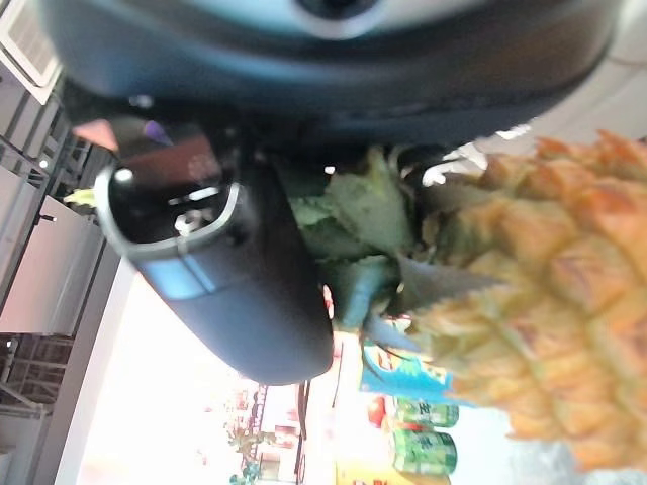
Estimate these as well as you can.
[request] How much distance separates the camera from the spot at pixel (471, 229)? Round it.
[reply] Around 7 centimetres
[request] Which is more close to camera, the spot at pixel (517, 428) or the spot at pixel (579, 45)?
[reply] The spot at pixel (579, 45)
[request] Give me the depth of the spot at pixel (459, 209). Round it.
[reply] Around 7 centimetres
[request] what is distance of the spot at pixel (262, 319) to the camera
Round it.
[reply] Around 7 centimetres
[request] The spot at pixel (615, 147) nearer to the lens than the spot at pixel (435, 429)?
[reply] Yep
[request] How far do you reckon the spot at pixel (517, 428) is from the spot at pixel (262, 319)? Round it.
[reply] Around 7 centimetres
